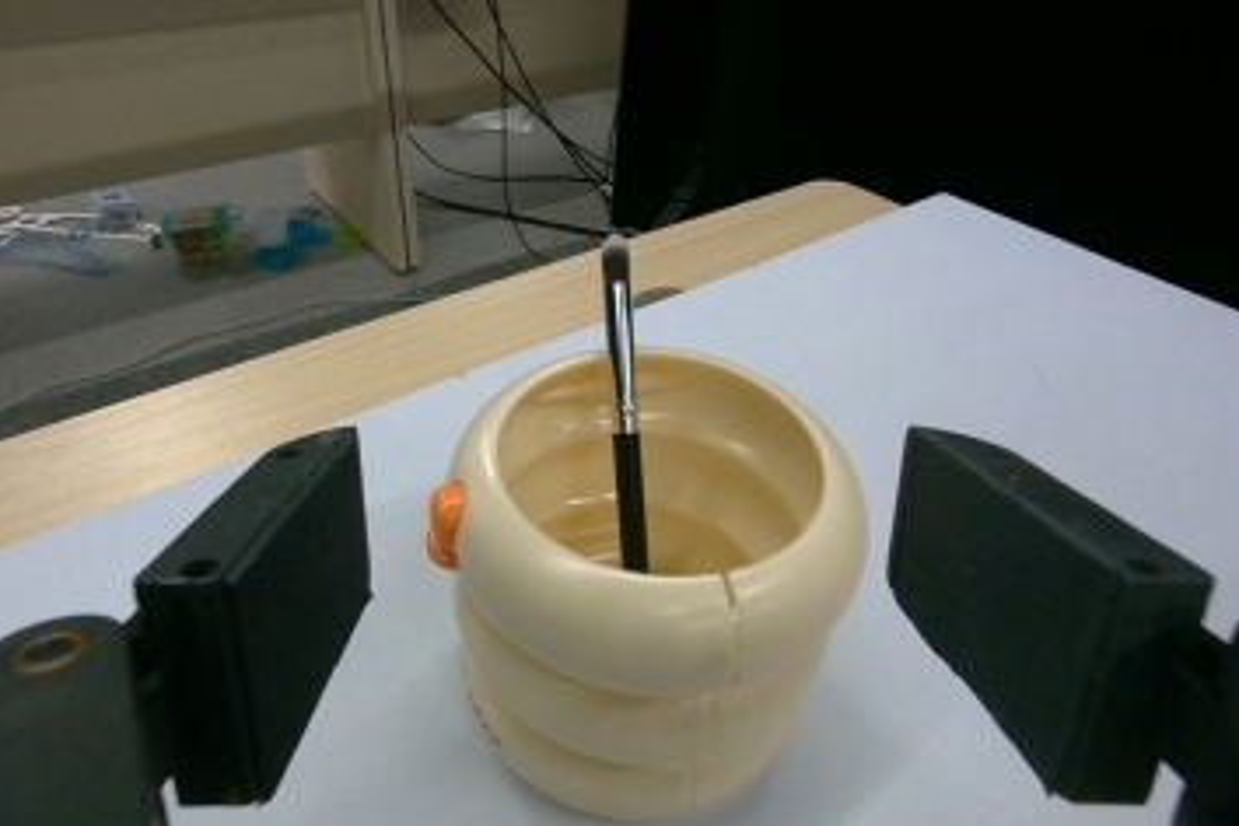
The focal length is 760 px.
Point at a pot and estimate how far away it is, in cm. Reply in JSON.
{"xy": [656, 586], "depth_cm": 15.2}
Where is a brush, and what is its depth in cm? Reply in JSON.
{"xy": [624, 421], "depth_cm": 20.5}
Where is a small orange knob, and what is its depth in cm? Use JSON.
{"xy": [446, 523], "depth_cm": 17.5}
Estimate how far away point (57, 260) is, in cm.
173.4
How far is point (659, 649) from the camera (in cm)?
15.2
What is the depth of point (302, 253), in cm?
179.8
